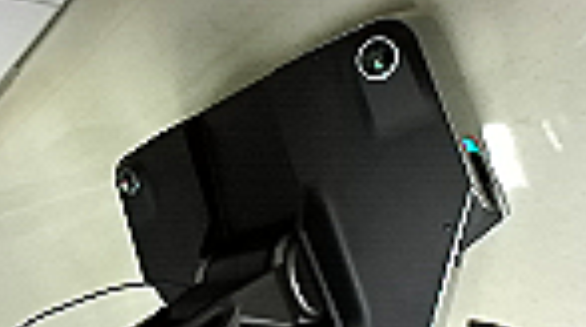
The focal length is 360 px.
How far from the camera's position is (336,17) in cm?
76.9

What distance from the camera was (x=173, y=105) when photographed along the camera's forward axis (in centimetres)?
100.4

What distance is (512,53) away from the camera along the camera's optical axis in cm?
62.6

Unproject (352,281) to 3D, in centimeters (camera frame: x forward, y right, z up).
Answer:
(50.1, 8.4, -16.6)

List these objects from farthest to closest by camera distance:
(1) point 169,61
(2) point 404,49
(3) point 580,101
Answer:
(1) point 169,61, (3) point 580,101, (2) point 404,49

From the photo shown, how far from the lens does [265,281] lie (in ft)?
1.410

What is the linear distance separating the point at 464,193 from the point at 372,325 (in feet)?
0.736

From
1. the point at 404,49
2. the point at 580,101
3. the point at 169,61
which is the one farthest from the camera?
the point at 169,61

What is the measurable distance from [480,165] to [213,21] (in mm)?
713

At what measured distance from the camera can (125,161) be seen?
2.408 feet

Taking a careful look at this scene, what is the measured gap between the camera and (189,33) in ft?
3.076

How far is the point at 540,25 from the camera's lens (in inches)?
23.73

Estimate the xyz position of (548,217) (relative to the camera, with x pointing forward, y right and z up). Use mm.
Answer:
(645, 464, -98)

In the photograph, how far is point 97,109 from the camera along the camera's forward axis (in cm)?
115.6

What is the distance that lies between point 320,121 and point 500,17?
389 mm

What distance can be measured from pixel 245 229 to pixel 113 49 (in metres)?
0.766

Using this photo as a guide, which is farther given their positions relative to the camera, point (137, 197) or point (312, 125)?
point (137, 197)

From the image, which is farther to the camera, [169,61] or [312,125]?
[169,61]

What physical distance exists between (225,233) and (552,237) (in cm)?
59.4

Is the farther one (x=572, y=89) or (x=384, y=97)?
(x=572, y=89)

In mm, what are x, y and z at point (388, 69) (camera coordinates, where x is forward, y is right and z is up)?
(461, 122, 120)

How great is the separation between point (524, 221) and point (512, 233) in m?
0.031

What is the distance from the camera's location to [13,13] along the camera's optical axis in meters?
0.960
